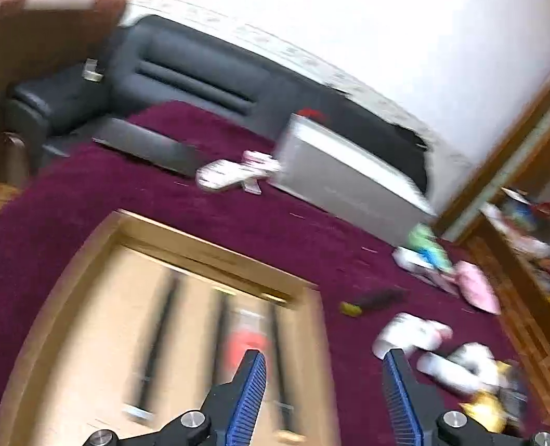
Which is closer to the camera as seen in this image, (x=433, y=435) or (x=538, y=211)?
(x=433, y=435)

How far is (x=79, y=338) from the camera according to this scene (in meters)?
0.19

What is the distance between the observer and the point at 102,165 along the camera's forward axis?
14.03 inches

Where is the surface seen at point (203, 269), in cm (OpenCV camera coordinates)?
(-7.0, 4.3, 29.9)

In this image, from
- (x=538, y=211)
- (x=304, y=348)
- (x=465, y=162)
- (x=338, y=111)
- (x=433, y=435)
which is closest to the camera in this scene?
(x=433, y=435)

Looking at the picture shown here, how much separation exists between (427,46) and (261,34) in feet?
2.86

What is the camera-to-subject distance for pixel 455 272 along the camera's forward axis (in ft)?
1.94

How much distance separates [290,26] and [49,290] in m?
1.63

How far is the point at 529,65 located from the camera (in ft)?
4.37

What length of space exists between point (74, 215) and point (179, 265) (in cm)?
12.5

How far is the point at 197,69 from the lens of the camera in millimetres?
1299

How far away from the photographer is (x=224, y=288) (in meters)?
0.30

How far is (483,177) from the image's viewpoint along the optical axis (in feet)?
4.97

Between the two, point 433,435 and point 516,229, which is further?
point 516,229

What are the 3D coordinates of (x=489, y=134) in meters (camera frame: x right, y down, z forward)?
(1.315, -0.627, 1.637)

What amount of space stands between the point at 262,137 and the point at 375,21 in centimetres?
122.6

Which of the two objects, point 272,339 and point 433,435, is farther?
point 272,339

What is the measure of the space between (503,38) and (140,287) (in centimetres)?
211.1

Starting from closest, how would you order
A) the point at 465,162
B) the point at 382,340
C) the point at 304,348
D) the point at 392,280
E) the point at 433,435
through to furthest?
the point at 433,435, the point at 304,348, the point at 382,340, the point at 392,280, the point at 465,162

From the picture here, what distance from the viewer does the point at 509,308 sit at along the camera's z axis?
0.97 m

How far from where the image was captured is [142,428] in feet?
0.54

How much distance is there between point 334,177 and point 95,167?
361mm

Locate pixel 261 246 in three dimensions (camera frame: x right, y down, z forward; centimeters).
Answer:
(-1.6, 2.9, 38.9)
